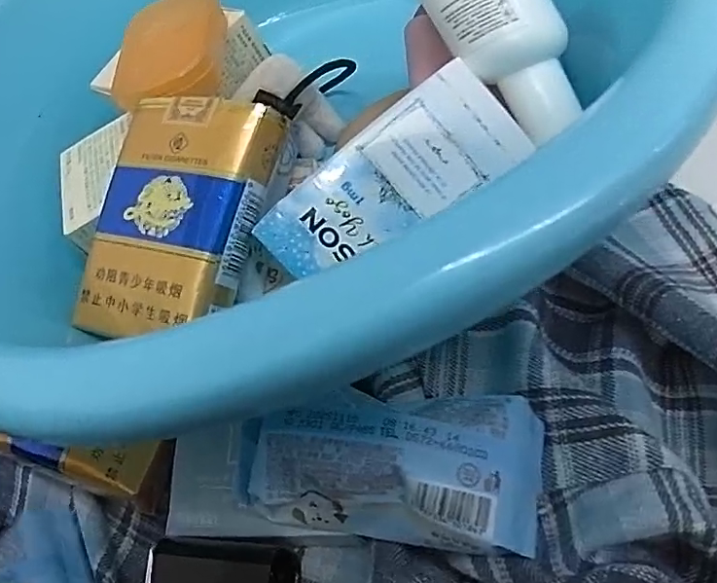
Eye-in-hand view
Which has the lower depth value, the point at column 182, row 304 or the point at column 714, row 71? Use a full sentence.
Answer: In the comparison between the point at column 182, row 304 and the point at column 714, row 71, the closer to the camera is the point at column 714, row 71.
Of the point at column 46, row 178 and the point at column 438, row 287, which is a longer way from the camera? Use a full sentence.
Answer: Between the point at column 438, row 287 and the point at column 46, row 178, the one that lies farther from the camera is the point at column 46, row 178.
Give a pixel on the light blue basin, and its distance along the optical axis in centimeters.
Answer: column 463, row 280, 8.0 cm
